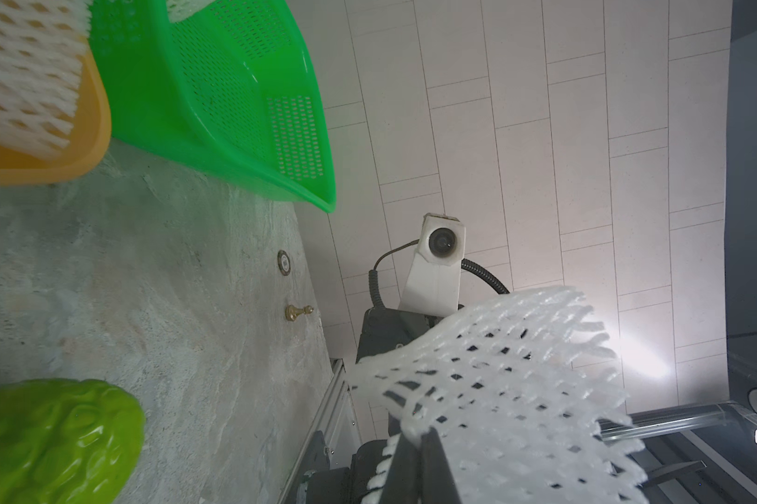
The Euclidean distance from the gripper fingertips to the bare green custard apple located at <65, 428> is 16 centimetres.
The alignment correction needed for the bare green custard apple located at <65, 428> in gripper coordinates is 15 centimetres to the left and 3 centimetres down.
